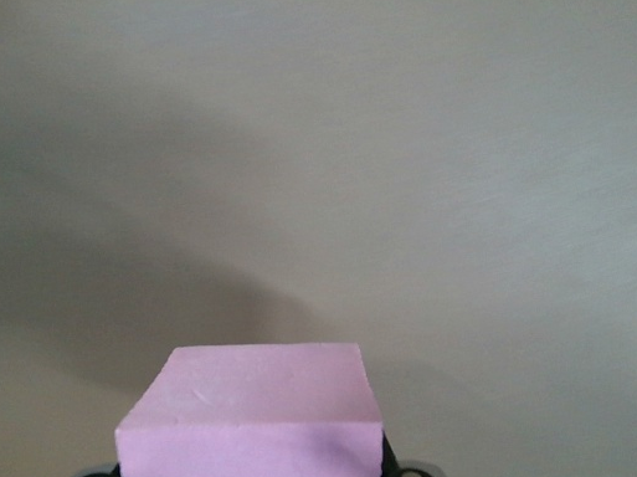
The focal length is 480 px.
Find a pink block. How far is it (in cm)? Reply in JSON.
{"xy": [251, 444], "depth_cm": 10.9}
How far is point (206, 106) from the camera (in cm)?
21.3
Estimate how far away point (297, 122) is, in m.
0.212
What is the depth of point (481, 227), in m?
0.216
